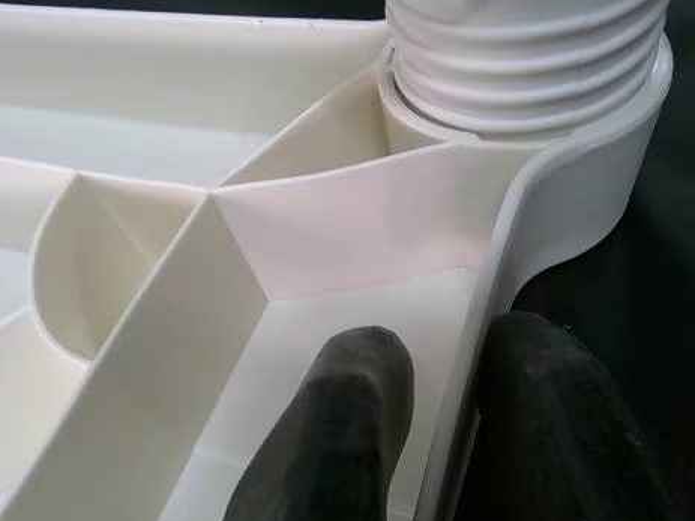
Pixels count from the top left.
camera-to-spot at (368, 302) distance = 14.4 cm.
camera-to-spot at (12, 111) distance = 24.8 cm.
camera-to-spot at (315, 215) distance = 13.0 cm.
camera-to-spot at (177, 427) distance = 12.6 cm.
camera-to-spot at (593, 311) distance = 13.2 cm.
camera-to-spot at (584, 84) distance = 10.6 cm.
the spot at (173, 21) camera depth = 19.0 cm.
